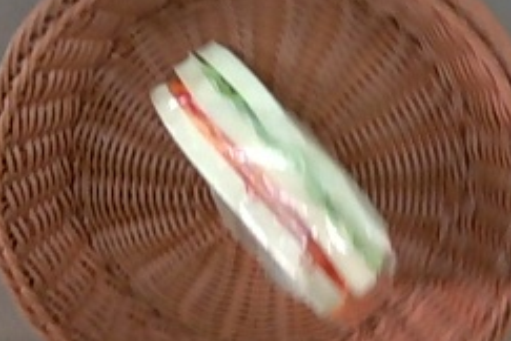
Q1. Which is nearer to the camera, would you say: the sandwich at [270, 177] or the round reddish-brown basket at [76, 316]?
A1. the sandwich

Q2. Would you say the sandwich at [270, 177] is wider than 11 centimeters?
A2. no

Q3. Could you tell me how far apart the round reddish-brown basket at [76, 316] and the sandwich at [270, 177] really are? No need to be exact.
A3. 16 centimeters

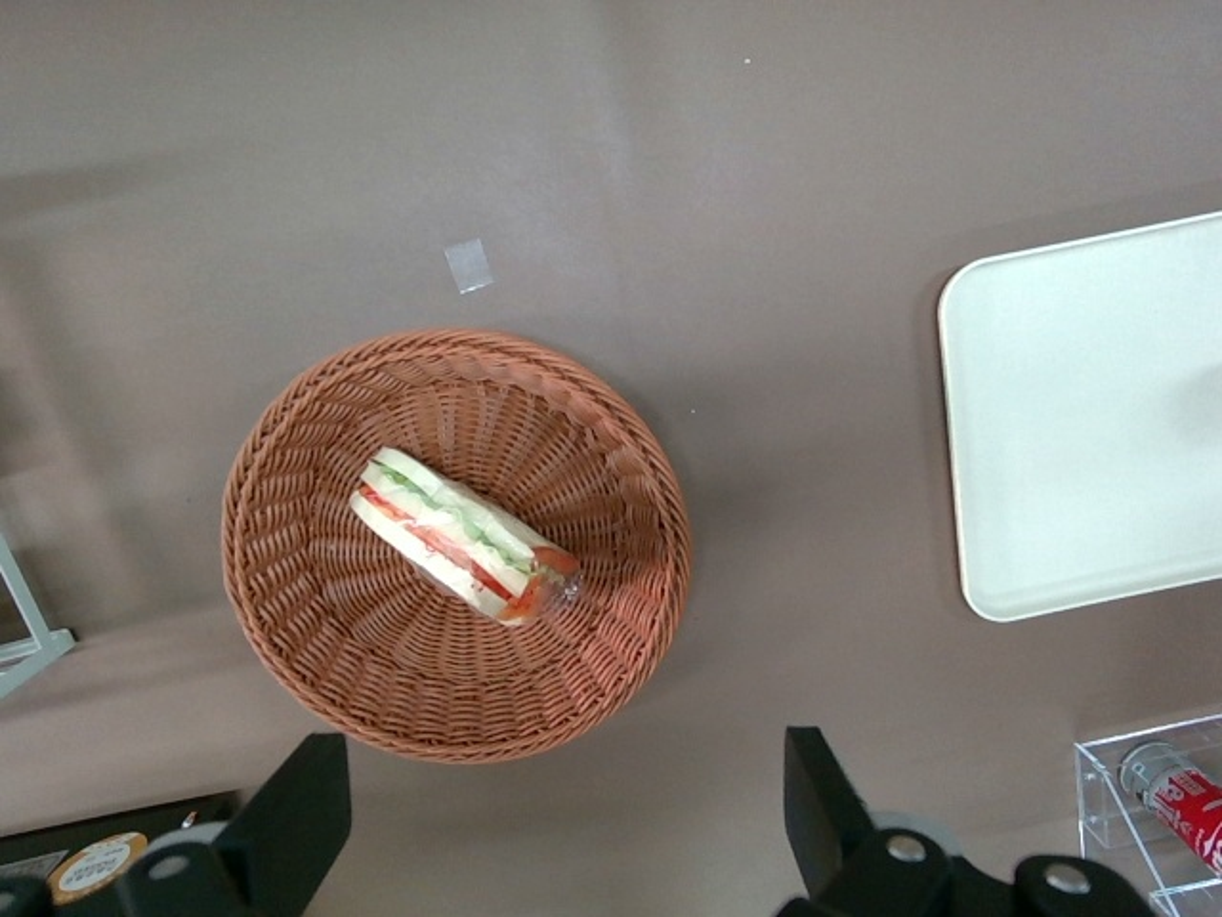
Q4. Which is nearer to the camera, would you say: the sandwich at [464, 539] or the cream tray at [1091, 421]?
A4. the sandwich

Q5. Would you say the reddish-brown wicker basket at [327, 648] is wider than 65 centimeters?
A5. no

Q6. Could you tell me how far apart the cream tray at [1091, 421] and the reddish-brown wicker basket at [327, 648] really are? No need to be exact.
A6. 56 centimeters

